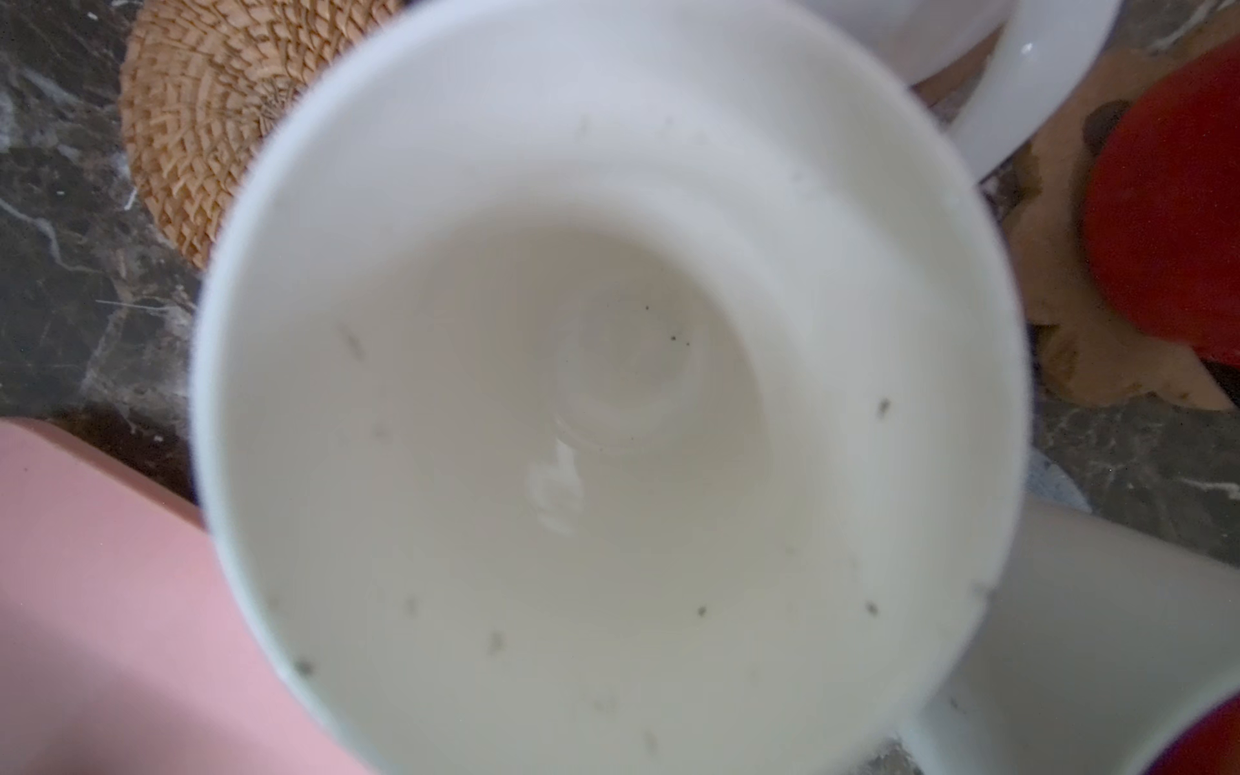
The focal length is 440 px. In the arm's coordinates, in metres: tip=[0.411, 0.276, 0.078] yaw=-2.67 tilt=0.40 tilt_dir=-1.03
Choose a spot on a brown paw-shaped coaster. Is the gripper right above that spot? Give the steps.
Brown paw-shaped coaster: at (1104, 364)
Spot straight below the gripper: (620, 525)
Offset right in the image ≈ 0.162 m
Offset up in the image ≈ 0.053 m
Image right, in the arm's axes = (cos(yaw), sin(yaw)) = (cos(-2.67), sin(-2.67)) = (-0.891, -0.454)
Image up, in the arm's axes = (-sin(yaw), cos(yaw)) = (0.454, -0.891)
Move = offset right × image right + offset up × image up = 0.162 × (-0.891, -0.454) + 0.053 × (0.454, -0.891) = (-0.120, -0.121) m
Goal = tip + move = (0.411, 0.276) + (-0.120, -0.121) = (0.291, 0.155) m
Distance to move = √((-0.120)² + (-0.121)²) = 0.170 m
Lined up (within 0.02 m)? 0.170 ≥ 0.02, so no
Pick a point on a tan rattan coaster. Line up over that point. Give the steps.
Tan rattan coaster: at (221, 62)
Spot straight below the gripper: (620, 525)
Offset right in the image ≈ -0.129 m
Offset up in the image ≈ 0.145 m
Image right, in the arm's axes = (cos(yaw), sin(yaw)) = (cos(-2.67), sin(-2.67)) = (-0.891, -0.454)
Image up, in the arm's axes = (-sin(yaw), cos(yaw)) = (0.454, -0.891)
Move = offset right × image right + offset up × image up = -0.129 × (-0.891, -0.454) + 0.145 × (0.454, -0.891) = (0.181, -0.071) m
Goal = tip + move = (0.411, 0.276) + (0.181, -0.071) = (0.592, 0.205) m
Distance to move = √(0.181² + (-0.071)²) = 0.194 m
Lined up before the move (within 0.02 m)? 0.194 ≥ 0.02, so no
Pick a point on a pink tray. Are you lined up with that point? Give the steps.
Pink tray: at (139, 684)
Spot straight below the gripper: (620, 525)
Offset right in the image ≈ -0.181 m
Offset up in the image ≈ -0.058 m
Image right, in the arm's axes = (cos(yaw), sin(yaw)) = (cos(-2.67), sin(-2.67)) = (-0.891, -0.454)
Image up, in the arm's axes = (-sin(yaw), cos(yaw)) = (0.454, -0.891)
Move = offset right × image right + offset up × image up = -0.181 × (-0.891, -0.454) + (-0.058) × (0.454, -0.891) = (0.135, 0.134) m
Goal = tip + move = (0.411, 0.276) + (0.135, 0.134) = (0.546, 0.410) m
Distance to move = √(0.135² + 0.134²) = 0.190 m
Lined up (within 0.02 m)? 0.190 ≥ 0.02, so no
